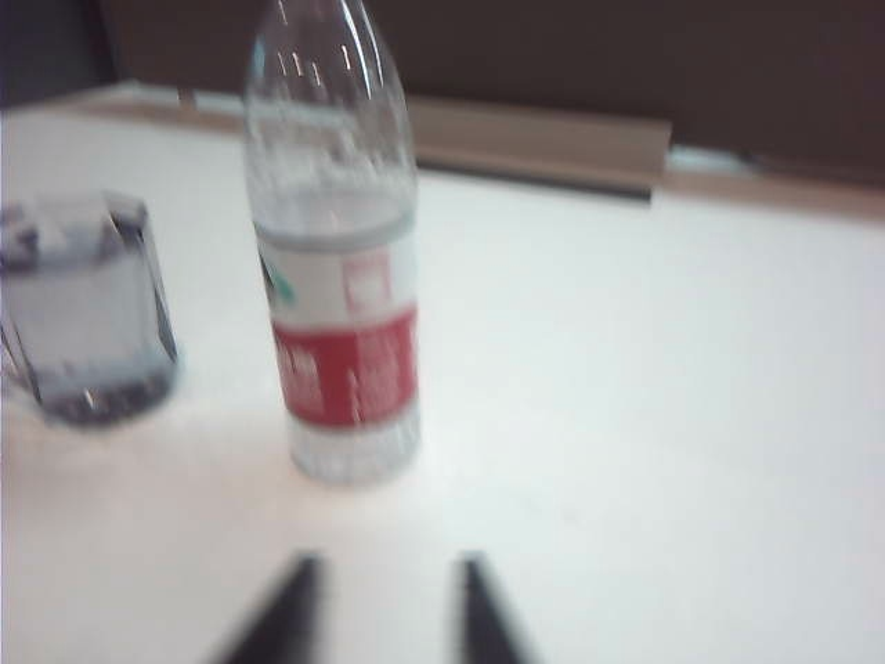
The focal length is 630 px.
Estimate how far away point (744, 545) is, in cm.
26.4
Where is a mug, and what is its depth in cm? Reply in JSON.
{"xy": [83, 311], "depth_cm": 28.6}
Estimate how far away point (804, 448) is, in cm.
31.6
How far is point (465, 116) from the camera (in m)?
0.721
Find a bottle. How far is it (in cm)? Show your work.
Pixel: (339, 277)
Edge pixels: (255, 242), (413, 240)
Size in pixels = sqrt((413 - 255)**2 + (242 - 240)**2) = 158 px
Actual size ~ 5.9 cm
Distance from the camera = focal length * actual size / size in pixels = 630 * 5.9 / 158 = 23.5 cm
